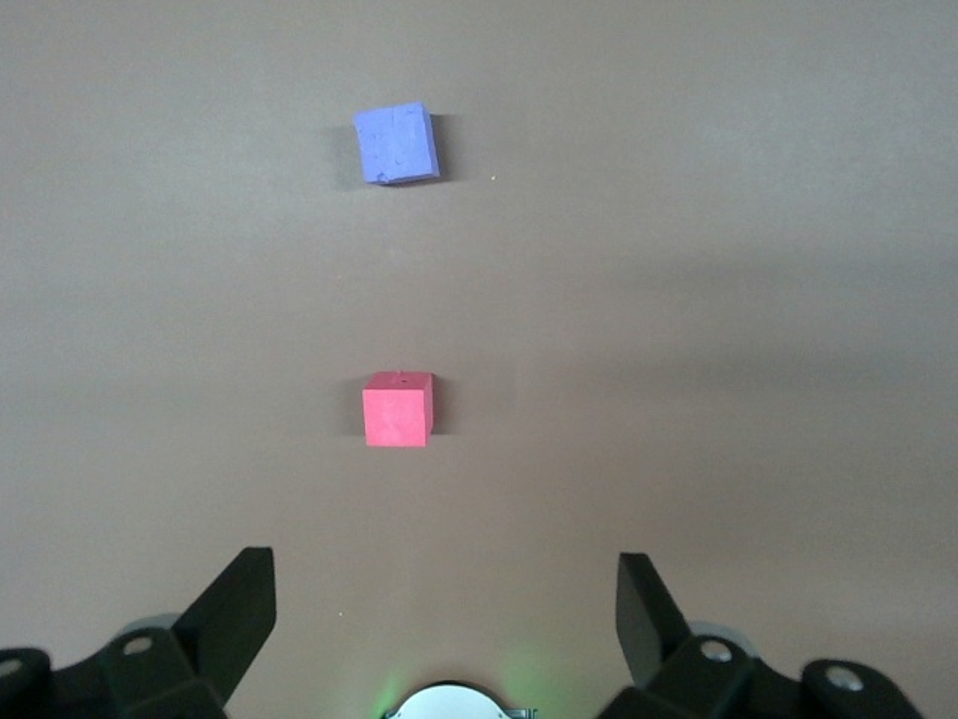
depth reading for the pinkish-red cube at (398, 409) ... 56.6 cm.
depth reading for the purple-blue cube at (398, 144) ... 50.1 cm.
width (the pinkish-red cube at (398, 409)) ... 6.9 cm.
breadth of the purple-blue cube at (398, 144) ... 6.6 cm.
